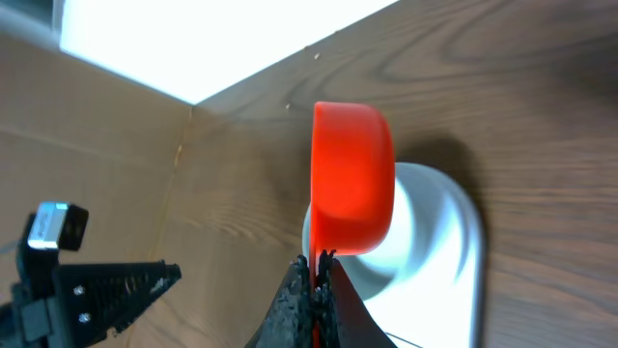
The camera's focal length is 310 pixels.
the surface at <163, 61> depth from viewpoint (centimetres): 73.1
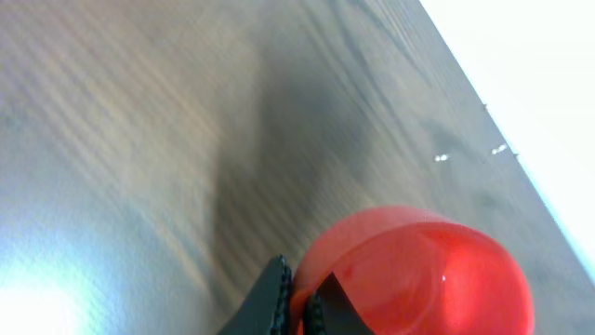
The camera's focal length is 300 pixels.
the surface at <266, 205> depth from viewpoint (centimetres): 21.9
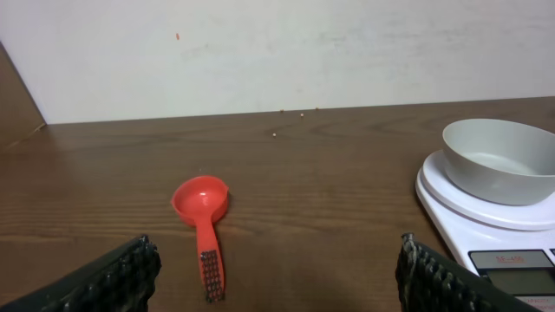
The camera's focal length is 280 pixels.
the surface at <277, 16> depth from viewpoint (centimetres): 51.7
